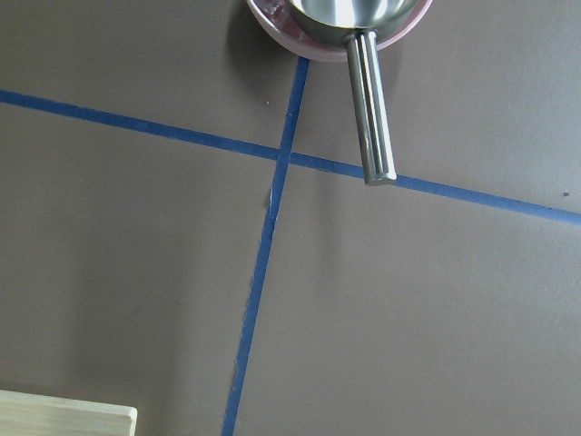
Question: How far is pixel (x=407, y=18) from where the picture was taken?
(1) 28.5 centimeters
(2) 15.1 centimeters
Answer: (1) 28.5 centimeters

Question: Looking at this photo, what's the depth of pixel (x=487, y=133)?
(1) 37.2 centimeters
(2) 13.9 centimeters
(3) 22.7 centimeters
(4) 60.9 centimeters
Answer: (1) 37.2 centimeters

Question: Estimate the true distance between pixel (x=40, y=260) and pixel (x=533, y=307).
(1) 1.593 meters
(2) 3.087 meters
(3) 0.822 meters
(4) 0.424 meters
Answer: (4) 0.424 meters

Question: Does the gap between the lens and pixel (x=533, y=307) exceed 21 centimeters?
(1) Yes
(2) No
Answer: (1) Yes

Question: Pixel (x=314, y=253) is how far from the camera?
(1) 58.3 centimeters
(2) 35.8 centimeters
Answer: (2) 35.8 centimeters

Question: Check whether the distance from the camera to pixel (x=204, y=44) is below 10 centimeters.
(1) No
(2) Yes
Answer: (1) No

